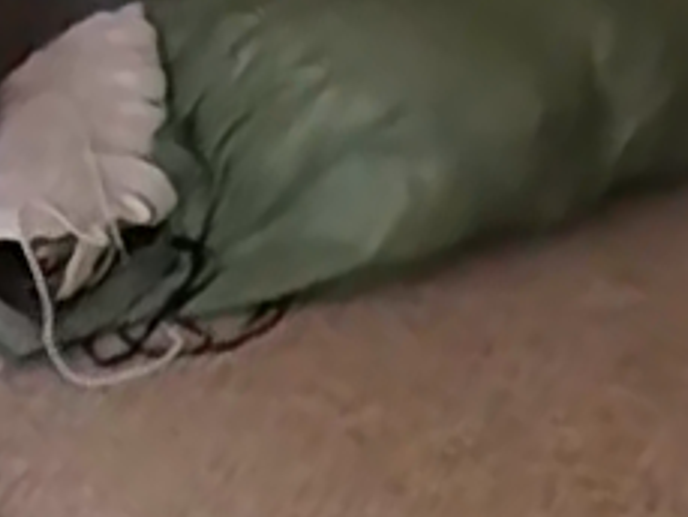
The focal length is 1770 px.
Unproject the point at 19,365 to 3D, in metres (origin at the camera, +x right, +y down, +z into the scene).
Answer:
(-0.300, 0.099, 1.618)

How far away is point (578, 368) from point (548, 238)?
23.0 cm

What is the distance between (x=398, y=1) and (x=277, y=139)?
0.177m

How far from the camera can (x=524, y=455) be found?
1563 mm

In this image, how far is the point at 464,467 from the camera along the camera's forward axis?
1548mm

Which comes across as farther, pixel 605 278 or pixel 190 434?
pixel 605 278

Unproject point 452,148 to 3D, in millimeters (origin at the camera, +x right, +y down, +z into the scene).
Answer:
(103, -105, 1710)

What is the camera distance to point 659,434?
1596 millimetres

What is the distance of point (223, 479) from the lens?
1.489 meters

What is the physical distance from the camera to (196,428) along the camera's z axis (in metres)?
1.563

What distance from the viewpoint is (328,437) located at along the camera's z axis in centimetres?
157.9

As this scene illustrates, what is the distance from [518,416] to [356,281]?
24.0cm

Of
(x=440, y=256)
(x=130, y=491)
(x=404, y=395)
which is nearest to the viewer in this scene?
(x=130, y=491)

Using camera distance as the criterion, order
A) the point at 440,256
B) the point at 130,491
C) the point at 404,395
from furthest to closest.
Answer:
the point at 440,256 > the point at 404,395 > the point at 130,491

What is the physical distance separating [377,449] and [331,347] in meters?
0.162

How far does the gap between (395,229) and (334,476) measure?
0.305 m

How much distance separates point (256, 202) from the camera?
1740 millimetres

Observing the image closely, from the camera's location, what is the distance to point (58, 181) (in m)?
1.659

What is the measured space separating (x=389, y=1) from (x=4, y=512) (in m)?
0.627

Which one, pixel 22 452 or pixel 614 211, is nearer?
pixel 22 452

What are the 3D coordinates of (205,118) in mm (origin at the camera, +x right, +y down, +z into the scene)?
(-139, -141, 1775)

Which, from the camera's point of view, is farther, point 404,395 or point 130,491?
point 404,395

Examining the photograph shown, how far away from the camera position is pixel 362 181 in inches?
67.64
